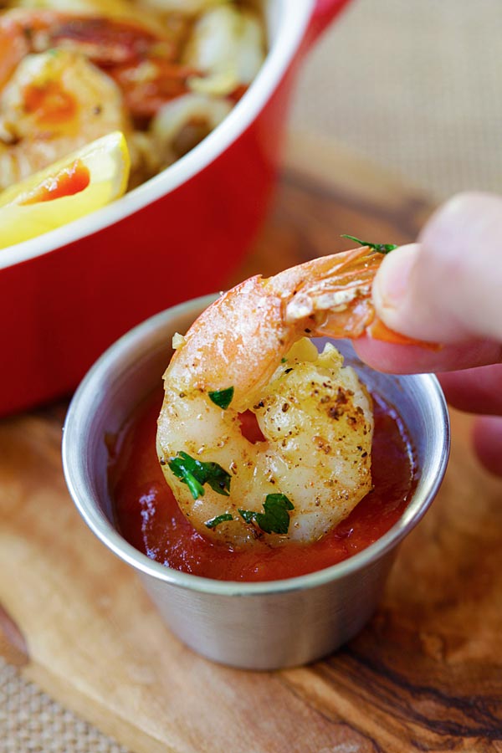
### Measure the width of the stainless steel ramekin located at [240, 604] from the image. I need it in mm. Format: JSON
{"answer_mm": 63}

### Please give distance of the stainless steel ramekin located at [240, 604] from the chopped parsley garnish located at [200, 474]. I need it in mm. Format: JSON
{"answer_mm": 22}

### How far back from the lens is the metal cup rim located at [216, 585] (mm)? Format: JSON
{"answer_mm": 205}

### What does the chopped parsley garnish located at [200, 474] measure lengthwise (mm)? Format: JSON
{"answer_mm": 11}

